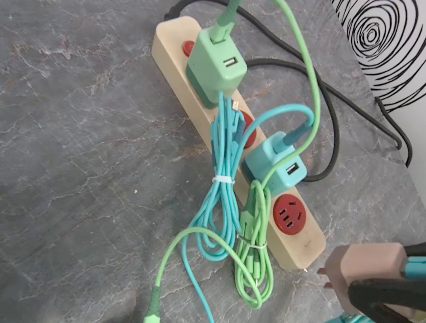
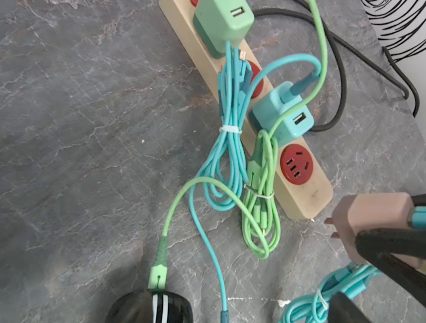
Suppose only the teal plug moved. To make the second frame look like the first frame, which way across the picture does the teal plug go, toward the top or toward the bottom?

Toward the bottom.

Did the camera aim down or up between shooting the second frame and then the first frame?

Up.

